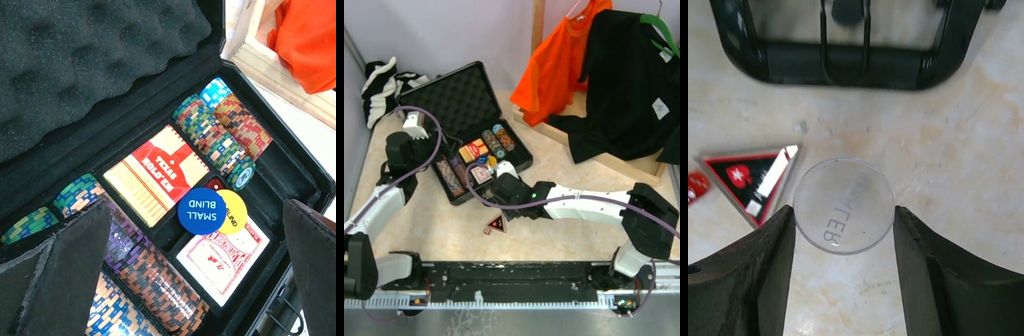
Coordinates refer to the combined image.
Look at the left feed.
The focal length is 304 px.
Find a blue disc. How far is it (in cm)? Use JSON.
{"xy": [202, 211], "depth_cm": 30.0}
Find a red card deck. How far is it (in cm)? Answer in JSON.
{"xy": [157, 175], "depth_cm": 29.6}
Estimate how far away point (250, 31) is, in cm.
39.9
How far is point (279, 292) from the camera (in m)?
0.285
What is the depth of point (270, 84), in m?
0.434
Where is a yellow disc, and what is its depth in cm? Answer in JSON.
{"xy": [237, 210], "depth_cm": 32.0}
